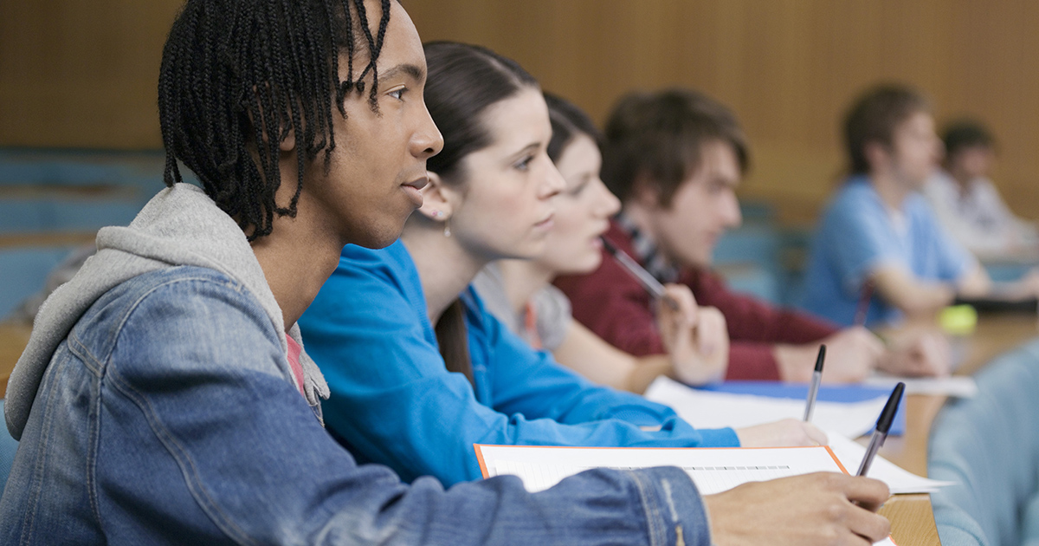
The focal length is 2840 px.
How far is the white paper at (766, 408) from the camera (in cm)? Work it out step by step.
Edge pixels: (646, 397), (878, 417)
Real size: about 27.3 cm
Size in pixels = sqrt((878 - 646)^2 + (417 - 397)^2) = 233 px
Depth = focal length * real size / size in pixels = 2840 * 27.3 / 233 = 332.8 cm
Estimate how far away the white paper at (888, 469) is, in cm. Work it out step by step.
Edge pixels: (826, 431), (952, 485)
Real size: about 14.8 cm
Size in pixels = sqrt((952 - 826)^2 + (485 - 431)^2) = 137 px
Depth = focal length * real size / size in pixels = 2840 * 14.8 / 137 = 306.8 cm
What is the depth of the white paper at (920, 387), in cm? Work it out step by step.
Edge pixels: (862, 383), (976, 386)
Real size: about 14.3 cm
Size in pixels = sqrt((976 - 862)^2 + (386 - 383)^2) = 114 px
Depth = focal length * real size / size in pixels = 2840 * 14.3 / 114 = 356.2 cm
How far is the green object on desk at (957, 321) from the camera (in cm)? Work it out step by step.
Edge pixels: (937, 319), (977, 319)
Real size: about 6.3 cm
Size in pixels = 977 - 937 = 40 px
Depth = focal length * real size / size in pixels = 2840 * 6.3 / 40 = 447.3 cm
